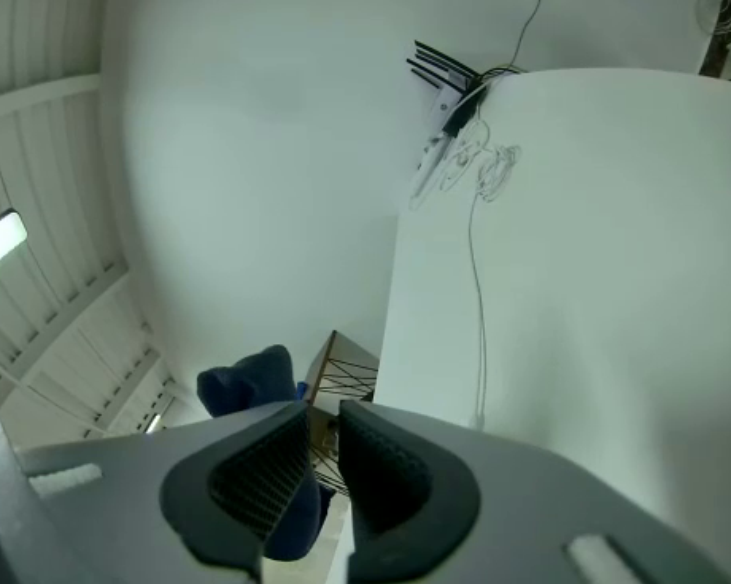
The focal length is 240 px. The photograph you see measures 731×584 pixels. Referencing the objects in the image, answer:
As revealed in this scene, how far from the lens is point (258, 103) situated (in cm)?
76.6

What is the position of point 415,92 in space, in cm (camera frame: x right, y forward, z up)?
(20.3, 71.0, 70.9)

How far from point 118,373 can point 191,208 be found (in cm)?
275.1

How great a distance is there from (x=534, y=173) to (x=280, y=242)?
45.63 inches

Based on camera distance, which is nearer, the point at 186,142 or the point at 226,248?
the point at 186,142

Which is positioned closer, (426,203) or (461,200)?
(461,200)

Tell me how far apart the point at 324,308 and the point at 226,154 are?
102.3 cm

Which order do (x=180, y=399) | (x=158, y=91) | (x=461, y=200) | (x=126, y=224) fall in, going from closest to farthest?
1. (x=461, y=200)
2. (x=158, y=91)
3. (x=126, y=224)
4. (x=180, y=399)

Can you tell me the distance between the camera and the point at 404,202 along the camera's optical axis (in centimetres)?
99.7

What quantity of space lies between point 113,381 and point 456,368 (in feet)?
12.397

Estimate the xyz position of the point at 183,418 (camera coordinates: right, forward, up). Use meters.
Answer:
(-3.341, 3.446, -2.458)

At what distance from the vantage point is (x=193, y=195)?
106.3 centimetres

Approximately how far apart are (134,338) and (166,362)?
3.030 ft

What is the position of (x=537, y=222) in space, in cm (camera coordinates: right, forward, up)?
(19.3, 23.7, 7.4)

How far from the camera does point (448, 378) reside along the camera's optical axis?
0.282m

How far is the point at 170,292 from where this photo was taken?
165.5 cm

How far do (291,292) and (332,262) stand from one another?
37.5cm

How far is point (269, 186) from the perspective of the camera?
1010 millimetres

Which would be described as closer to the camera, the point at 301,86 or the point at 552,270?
the point at 552,270

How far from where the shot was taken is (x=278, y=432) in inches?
3.10

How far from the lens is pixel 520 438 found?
15.8 centimetres

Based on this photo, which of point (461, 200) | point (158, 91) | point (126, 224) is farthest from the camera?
point (126, 224)

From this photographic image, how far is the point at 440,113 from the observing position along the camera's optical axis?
576mm
